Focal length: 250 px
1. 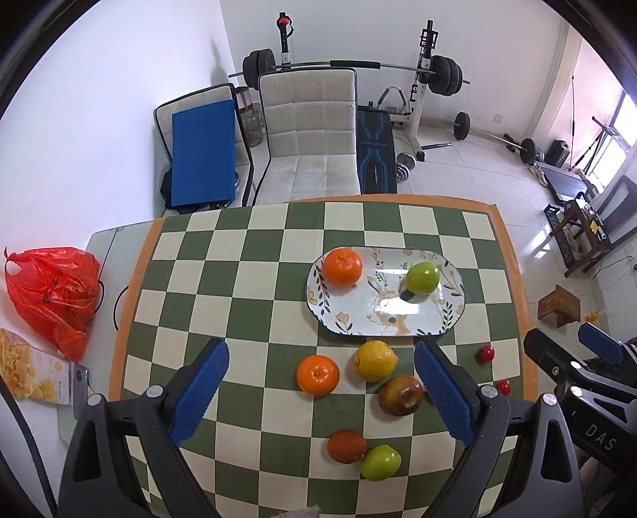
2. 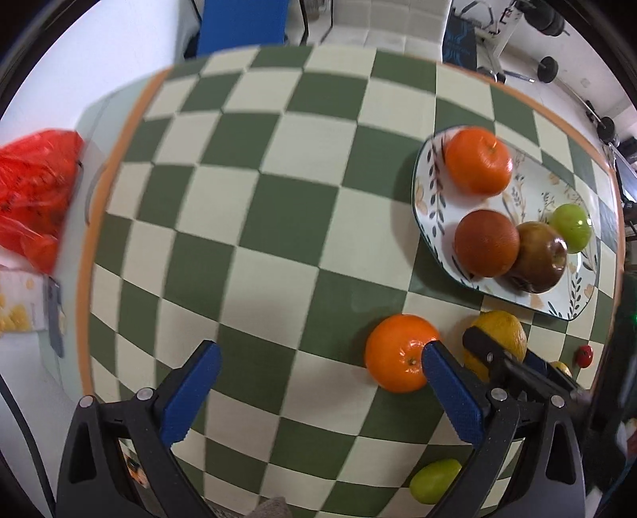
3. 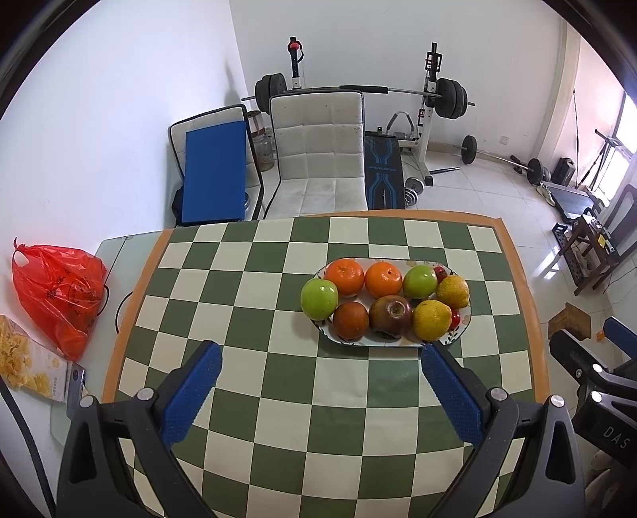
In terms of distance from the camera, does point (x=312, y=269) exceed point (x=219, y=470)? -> yes
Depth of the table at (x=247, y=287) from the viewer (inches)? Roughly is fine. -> 18 inches
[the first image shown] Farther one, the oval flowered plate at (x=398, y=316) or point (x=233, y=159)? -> point (x=233, y=159)
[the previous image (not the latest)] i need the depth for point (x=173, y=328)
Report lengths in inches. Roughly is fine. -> 9 inches
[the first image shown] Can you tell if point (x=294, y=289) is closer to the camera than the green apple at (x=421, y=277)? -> no
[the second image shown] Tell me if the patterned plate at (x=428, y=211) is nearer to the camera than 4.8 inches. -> no
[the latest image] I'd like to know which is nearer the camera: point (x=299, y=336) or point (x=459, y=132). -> point (x=299, y=336)
